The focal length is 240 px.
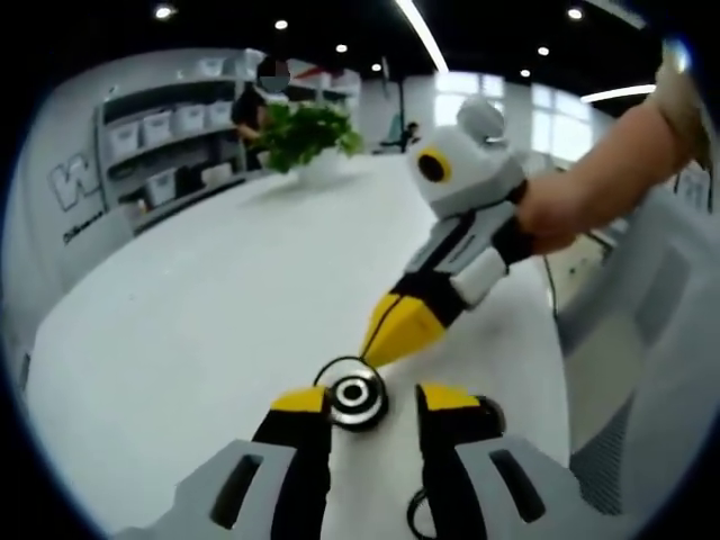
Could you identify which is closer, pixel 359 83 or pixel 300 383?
pixel 300 383

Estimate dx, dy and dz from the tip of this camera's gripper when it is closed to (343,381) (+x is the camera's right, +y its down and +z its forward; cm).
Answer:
(-2.0, 1.1, 3.0)

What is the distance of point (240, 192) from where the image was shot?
0.854 metres

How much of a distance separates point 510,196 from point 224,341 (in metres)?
0.277

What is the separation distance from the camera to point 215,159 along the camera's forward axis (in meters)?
2.055

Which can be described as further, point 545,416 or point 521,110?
point 521,110

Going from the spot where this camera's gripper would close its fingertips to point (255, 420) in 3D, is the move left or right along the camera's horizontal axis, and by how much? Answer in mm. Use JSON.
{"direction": "left", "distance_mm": 85}

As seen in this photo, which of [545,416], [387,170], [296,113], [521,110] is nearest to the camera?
[545,416]

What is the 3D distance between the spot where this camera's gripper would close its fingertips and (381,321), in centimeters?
4.3

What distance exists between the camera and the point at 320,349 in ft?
0.637

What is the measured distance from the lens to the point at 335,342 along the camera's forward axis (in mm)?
200

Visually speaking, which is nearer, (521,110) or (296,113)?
(296,113)

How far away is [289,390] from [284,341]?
0.176 feet

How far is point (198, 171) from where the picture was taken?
1603 millimetres

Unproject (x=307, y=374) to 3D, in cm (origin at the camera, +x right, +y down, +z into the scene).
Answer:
(-4.8, 7.7, 17.3)

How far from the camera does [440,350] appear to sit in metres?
0.186

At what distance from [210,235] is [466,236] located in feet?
1.747

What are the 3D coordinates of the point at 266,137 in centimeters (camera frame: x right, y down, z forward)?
(-31.6, -42.5, 59.5)

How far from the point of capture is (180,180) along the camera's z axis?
4.943 ft

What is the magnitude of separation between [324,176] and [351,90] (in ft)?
12.788

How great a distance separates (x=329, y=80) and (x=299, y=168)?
323.0cm

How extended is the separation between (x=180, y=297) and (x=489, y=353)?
38.2 cm

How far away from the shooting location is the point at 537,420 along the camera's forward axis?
118 mm

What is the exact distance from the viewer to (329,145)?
651 mm

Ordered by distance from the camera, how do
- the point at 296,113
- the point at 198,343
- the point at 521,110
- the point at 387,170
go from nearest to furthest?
the point at 198,343
the point at 296,113
the point at 387,170
the point at 521,110

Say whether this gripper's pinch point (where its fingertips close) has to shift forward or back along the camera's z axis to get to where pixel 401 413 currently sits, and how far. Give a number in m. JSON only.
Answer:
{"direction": "forward", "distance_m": 0.027}

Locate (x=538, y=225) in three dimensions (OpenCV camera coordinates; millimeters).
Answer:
(125, -37, 142)
